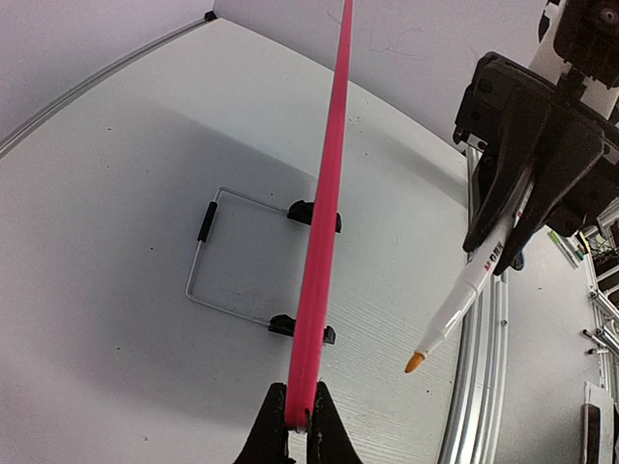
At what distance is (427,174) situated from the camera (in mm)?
622

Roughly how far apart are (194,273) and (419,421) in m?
0.329

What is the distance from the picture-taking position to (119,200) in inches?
14.32

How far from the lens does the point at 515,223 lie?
0.113 m

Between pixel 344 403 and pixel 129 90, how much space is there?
558 mm

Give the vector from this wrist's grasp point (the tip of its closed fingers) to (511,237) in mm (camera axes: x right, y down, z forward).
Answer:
(81, -47, 16)

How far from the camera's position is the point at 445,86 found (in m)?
0.664

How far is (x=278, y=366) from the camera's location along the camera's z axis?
0.330 metres

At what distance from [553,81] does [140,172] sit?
0.436m

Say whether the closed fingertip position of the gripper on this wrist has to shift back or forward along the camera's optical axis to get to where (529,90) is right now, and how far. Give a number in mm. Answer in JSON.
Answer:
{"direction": "forward", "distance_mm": 27}

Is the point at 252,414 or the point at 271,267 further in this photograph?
the point at 271,267

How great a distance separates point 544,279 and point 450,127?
426mm

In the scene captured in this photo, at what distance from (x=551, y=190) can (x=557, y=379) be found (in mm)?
613

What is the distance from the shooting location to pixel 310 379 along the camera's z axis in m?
0.068

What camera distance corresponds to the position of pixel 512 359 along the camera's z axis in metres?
0.442

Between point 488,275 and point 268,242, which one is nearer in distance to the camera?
point 488,275

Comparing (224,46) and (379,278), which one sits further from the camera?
(224,46)

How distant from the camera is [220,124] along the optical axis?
49.0 centimetres

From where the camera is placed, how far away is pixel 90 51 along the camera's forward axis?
1.420 feet

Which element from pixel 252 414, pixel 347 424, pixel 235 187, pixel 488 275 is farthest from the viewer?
pixel 235 187

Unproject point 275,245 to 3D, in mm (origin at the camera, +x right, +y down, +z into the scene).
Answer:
(-33, 24, 411)

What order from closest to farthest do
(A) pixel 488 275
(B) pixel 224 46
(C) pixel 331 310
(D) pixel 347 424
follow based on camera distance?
(A) pixel 488 275, (D) pixel 347 424, (C) pixel 331 310, (B) pixel 224 46

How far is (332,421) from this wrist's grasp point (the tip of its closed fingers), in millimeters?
26

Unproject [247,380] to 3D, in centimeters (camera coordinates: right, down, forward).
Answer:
(-5.6, 15.9, 31.2)

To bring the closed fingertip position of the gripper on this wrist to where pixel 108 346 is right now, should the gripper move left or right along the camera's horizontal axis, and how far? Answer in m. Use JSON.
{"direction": "left", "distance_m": 0.193}

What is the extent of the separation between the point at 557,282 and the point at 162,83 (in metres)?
0.942

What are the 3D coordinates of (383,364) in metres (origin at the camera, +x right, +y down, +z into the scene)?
(0.101, 0.171, 0.373)
